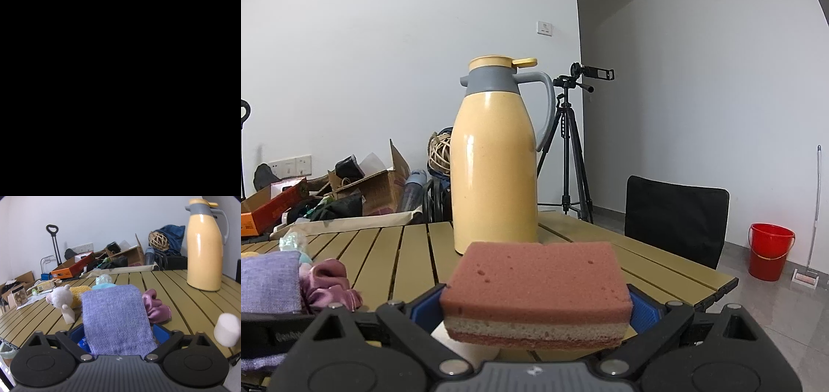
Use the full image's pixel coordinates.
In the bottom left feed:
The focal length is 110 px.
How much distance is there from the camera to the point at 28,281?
4.063 ft

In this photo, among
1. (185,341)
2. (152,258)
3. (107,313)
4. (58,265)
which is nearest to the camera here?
(185,341)

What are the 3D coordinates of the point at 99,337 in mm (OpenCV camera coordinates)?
(-25, 50, 129)

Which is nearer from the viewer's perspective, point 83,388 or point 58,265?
point 83,388

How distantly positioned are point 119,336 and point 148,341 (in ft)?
0.133

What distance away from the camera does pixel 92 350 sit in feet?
0.397

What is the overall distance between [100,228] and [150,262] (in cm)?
69.6

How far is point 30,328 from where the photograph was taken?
0.758 feet

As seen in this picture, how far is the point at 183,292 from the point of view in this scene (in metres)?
0.301

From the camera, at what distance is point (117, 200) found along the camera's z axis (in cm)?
85.0

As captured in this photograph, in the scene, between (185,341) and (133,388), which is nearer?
(133,388)

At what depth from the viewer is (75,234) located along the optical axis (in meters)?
1.031

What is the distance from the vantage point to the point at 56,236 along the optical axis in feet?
3.392

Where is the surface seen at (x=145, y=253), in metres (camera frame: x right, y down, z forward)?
(0.179, -0.296, 0.720)

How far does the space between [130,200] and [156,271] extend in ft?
2.984

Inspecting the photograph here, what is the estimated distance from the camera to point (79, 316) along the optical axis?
10.47 inches

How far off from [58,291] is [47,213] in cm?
145.5

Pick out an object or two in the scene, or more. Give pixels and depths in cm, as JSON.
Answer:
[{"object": "purple cloth", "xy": [116, 318], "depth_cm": 14.8}]
